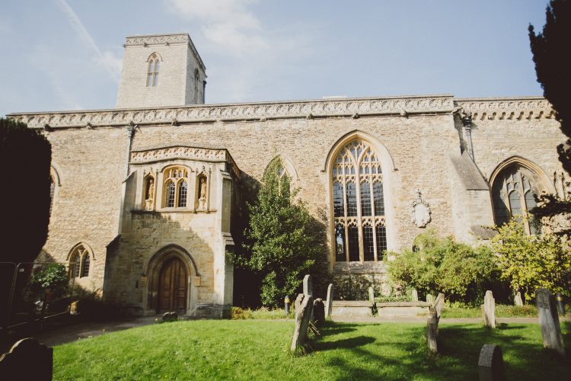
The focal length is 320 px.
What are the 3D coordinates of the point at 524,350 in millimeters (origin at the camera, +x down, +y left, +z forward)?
(3090, -4624, 6199)

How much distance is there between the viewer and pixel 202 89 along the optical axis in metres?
25.8

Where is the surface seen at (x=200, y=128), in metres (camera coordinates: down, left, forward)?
(-3.18, 4.36, 16.42)

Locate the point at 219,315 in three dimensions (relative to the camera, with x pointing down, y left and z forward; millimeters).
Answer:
(4124, 2182, 10602)

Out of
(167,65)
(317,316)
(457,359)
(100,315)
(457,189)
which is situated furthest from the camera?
(167,65)

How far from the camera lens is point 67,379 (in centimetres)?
529

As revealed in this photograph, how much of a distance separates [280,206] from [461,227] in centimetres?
805

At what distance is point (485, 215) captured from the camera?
13352mm

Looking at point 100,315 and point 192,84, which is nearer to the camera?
point 100,315

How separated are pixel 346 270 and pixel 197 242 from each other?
6707 mm

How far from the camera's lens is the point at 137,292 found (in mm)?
11656

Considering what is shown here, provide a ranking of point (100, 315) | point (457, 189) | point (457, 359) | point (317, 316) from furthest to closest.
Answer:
point (457, 189) > point (100, 315) > point (317, 316) > point (457, 359)

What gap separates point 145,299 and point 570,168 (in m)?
12.8

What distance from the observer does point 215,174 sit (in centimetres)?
1247

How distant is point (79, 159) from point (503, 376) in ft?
60.8

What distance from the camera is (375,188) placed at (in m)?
15.8

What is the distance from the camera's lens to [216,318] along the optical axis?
34.8ft

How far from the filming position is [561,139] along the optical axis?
15906 mm

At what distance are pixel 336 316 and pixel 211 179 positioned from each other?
6.84m

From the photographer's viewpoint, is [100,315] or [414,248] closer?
[100,315]

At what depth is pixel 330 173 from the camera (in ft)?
51.4

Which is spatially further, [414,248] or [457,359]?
[414,248]

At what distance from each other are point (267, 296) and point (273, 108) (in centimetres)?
928
